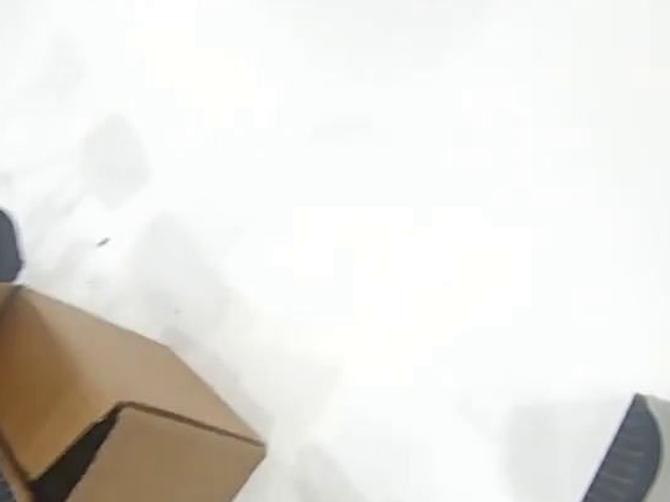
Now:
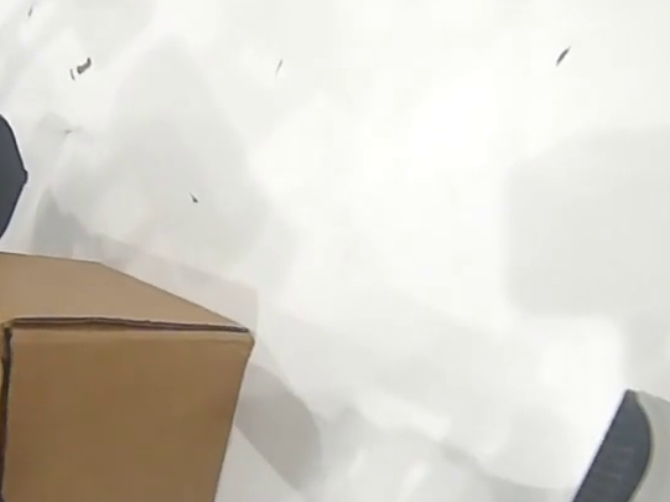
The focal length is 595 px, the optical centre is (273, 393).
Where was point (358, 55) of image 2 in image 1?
[284, 210]
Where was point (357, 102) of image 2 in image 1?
[285, 235]
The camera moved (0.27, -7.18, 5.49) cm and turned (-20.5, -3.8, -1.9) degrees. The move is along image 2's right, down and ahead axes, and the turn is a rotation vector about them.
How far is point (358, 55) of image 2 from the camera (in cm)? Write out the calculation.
Match in image 1: (284, 210)
Lens distortion: small
Corrected for the turn = (284, 210) rotated by (20.5, 3.8, 1.9) degrees = (342, -65)
Parallax in y = -65 - 55 = -120 px
Pixels from centre = -65 - 393 = -458 px
Depth = (focal length * move down - pixels from centre * move ahead) / parallax = (595 * (-7.18) - (-458) * 5.49) / (-120) = (-4272.1 - (-2514.42)) / (-120) = -1757.68 / (-120) = 14.6 cm
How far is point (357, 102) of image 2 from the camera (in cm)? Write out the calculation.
Match in image 1: (285, 235)
Lens distortion: small
Corrected for the turn = (285, 235) rotated by (20.5, 3.8, 1.9) degrees = (341, -29)
Parallax in y = -29 - 102 = -131 px
Pixels from centre = -29 - 393 = -422 px
Depth = (focal length * move down - pixels from centre * move ahead) / parallax = (595 * (-7.18) - (-422) * 5.49) / (-131) = (-4272.1 - (-2316.78)) / (-131) = -1955.32 / (-131) = 14.9 cm
